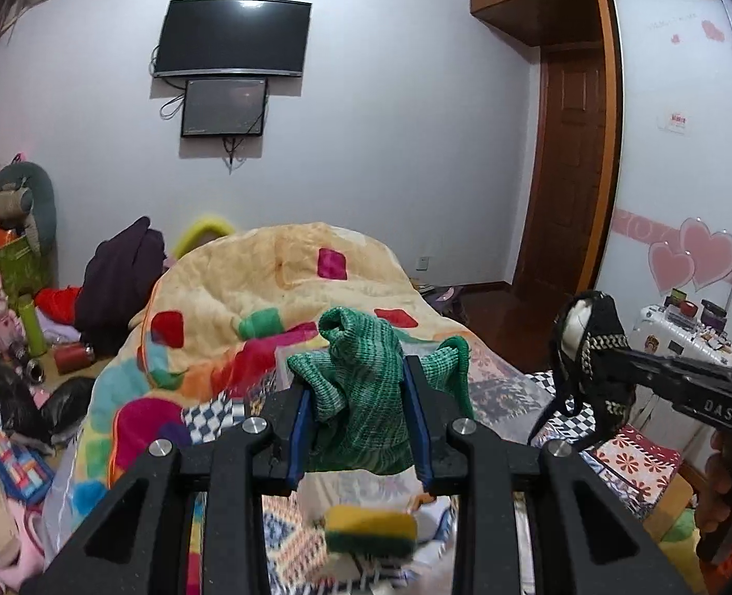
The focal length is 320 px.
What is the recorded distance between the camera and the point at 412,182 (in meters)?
1.785

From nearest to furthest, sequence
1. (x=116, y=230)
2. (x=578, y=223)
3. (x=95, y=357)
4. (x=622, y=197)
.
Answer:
(x=95, y=357) → (x=622, y=197) → (x=116, y=230) → (x=578, y=223)

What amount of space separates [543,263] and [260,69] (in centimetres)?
216.4

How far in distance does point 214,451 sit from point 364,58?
1.841 metres

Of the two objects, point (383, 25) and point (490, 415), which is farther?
point (383, 25)

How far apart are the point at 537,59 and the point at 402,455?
2.778 m

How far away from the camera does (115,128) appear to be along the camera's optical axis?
1.016 metres

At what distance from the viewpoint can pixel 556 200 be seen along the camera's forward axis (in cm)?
186.8

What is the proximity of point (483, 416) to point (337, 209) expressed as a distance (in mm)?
1495

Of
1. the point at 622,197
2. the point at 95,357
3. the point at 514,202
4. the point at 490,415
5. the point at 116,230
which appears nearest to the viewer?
the point at 490,415

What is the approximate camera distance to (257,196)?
1.481 m

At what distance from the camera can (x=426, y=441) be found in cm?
7.4

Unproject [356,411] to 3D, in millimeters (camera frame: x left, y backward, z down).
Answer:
(3, -103, 38)

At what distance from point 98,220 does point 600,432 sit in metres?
1.867

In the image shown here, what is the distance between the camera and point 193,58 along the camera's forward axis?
3.257 ft

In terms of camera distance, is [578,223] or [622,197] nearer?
[622,197]

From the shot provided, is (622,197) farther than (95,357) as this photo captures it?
Yes

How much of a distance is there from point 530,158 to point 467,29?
106.8cm

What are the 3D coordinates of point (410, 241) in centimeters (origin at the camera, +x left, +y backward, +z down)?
(-27.8, -195.2, -34.8)

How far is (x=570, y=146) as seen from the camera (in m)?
1.660

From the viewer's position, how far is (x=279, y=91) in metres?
1.289

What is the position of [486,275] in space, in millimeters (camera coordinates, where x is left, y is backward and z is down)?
(-940, -2355, -168)

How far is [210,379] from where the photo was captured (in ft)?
1.649
